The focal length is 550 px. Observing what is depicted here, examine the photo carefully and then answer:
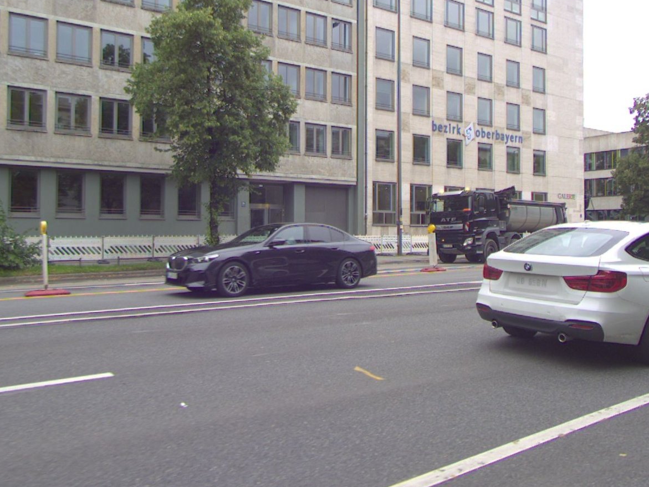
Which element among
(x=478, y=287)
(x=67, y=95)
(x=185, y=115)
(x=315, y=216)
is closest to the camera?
(x=478, y=287)

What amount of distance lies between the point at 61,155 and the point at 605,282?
2293 cm

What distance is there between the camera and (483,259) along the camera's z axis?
5.68 metres

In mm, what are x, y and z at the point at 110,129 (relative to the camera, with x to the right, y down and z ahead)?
(-9858, -5013, 24258)

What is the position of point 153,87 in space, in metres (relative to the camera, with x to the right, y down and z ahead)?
(-6.02, -5.25, 18.59)

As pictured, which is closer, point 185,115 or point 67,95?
point 185,115

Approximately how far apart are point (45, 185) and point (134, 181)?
389cm

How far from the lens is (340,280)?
1352 cm

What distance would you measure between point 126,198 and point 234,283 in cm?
1462

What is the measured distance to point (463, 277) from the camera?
6.01m

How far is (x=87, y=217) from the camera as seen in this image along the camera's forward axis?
2412cm

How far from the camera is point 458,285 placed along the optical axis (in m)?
5.91

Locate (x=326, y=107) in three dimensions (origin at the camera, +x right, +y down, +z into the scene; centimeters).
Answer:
(6, -745, 3086)

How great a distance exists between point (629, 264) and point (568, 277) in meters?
1.05

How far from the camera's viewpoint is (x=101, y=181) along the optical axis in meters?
29.4

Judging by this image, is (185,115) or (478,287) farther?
(185,115)

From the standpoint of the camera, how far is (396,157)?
30533 millimetres

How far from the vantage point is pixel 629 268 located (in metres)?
5.94

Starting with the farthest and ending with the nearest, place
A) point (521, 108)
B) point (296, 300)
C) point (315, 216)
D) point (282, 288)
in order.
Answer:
point (521, 108) > point (315, 216) > point (282, 288) > point (296, 300)

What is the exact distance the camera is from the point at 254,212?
34208mm

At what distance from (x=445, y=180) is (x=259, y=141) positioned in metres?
17.5

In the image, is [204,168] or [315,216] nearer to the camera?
[204,168]

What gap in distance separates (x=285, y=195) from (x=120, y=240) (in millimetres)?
10295
